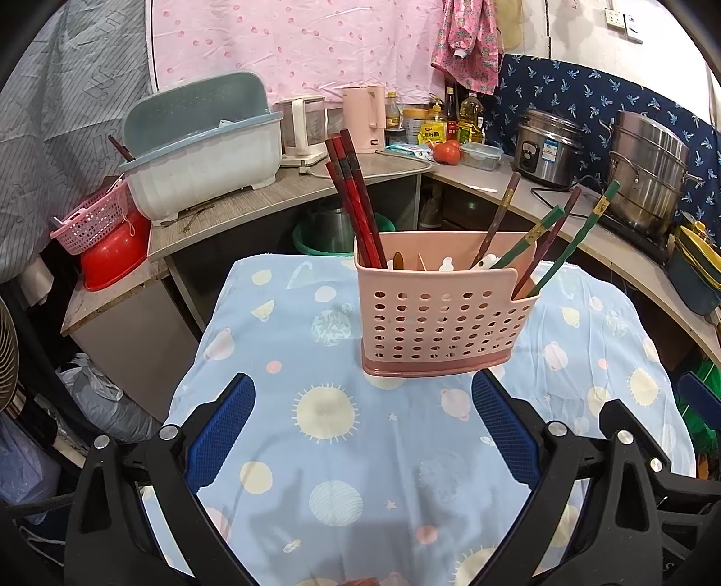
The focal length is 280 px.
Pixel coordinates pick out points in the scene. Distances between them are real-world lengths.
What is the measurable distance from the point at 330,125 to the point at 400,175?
0.409 meters

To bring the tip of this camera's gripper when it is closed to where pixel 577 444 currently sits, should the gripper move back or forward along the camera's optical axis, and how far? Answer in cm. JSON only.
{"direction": "back", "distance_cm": 7.6}

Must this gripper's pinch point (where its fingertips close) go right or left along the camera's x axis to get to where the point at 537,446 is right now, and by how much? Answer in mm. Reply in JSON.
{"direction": "right", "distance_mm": 52}

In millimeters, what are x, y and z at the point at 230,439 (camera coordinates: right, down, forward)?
(-48, 54, 83)

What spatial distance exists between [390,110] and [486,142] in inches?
22.03

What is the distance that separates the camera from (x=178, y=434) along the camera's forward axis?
6.3 centimetres

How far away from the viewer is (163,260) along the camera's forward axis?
1.750 ft

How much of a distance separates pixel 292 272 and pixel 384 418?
10.49 inches

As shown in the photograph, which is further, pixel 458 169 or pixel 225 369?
pixel 458 169

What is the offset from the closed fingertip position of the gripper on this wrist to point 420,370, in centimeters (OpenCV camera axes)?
(6.7, 5.1, 16.6)

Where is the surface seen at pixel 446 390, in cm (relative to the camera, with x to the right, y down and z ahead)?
(9.3, 10.6, 28.1)

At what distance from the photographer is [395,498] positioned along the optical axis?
0.198m

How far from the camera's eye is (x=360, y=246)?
247 millimetres

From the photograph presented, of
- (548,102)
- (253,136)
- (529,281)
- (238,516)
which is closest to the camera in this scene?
(238,516)

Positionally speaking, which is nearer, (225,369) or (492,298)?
(492,298)

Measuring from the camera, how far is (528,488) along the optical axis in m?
0.182

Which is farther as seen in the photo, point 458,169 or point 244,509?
point 458,169

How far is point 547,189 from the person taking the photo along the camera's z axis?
724mm

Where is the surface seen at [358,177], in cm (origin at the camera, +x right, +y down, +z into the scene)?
(-0.2, -9.9, 22.3)

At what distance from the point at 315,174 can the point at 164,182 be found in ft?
1.226

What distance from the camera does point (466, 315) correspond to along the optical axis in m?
0.239

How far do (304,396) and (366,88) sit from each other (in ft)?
2.826

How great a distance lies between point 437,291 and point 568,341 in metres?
0.254

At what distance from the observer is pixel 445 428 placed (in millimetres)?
247

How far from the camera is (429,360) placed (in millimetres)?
284

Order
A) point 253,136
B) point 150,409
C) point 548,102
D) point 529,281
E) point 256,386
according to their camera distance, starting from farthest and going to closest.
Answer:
1. point 548,102
2. point 150,409
3. point 253,136
4. point 256,386
5. point 529,281

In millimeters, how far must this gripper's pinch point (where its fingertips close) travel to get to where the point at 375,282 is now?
101
